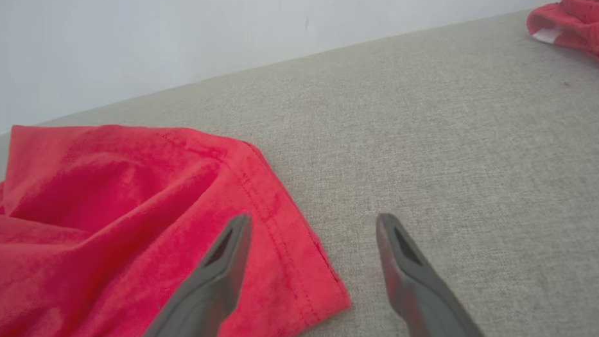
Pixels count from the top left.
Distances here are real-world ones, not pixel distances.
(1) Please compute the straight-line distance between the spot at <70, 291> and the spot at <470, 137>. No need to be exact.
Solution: ~22 centimeters.
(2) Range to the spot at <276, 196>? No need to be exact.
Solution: ~16 centimeters.
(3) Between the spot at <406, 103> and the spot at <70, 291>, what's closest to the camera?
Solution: The spot at <70, 291>.
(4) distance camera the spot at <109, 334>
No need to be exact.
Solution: ~15 centimeters.
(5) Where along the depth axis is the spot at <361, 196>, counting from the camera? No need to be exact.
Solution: ~16 centimeters.
